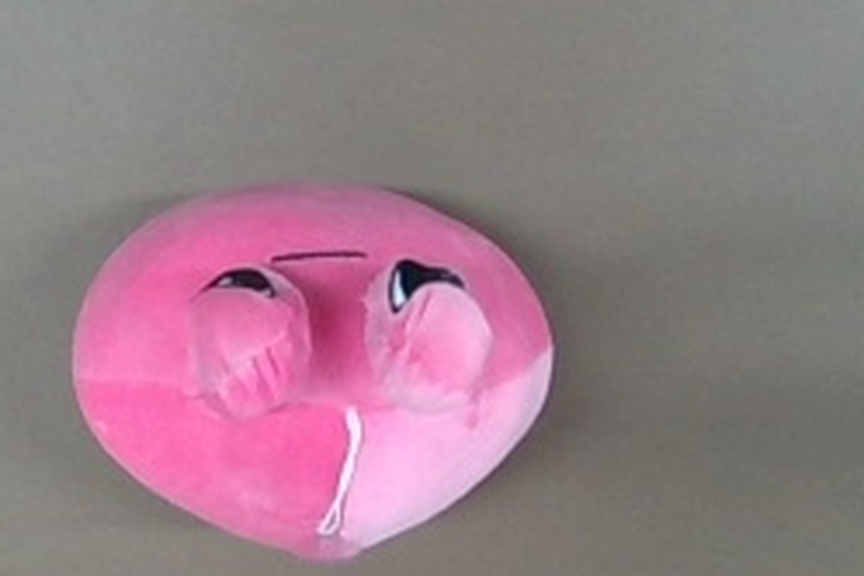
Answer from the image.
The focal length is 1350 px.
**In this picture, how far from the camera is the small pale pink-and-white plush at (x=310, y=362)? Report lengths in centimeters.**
45.6 cm

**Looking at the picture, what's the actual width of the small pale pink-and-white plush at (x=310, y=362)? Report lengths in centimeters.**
17.2 cm

